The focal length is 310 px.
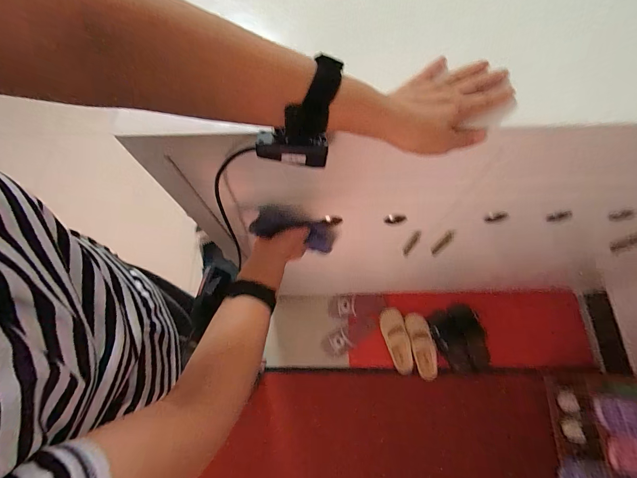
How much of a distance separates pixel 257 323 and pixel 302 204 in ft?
0.63

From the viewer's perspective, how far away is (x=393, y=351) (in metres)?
1.09

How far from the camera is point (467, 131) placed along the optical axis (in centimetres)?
30.2

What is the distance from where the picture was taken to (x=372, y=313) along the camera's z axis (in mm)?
1125

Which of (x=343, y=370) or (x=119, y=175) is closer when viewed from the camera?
(x=119, y=175)

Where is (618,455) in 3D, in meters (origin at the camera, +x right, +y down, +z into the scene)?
(0.798, 0.575, 0.831)

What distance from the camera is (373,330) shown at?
3.647 feet

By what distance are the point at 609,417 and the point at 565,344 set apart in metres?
0.25

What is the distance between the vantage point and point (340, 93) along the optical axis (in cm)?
24.1

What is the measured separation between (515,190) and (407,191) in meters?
0.15

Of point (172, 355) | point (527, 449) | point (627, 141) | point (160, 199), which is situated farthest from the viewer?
point (527, 449)

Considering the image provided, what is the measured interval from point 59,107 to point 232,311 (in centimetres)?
49.1

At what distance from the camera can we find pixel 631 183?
427 millimetres

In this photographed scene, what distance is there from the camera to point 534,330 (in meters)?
1.12

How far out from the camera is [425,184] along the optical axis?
1.390 ft

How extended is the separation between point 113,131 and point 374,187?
1.646 ft

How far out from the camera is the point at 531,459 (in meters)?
1.08

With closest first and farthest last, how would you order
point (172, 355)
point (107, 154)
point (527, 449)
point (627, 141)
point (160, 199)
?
point (627, 141)
point (172, 355)
point (107, 154)
point (160, 199)
point (527, 449)

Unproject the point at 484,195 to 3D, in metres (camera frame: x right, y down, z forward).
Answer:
(0.242, -0.063, 0.454)

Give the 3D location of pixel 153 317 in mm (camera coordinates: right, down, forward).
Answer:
(-218, 104, 413)

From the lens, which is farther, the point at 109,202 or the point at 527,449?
the point at 527,449

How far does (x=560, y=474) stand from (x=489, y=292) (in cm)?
57.9

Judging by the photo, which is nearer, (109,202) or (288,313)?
(109,202)
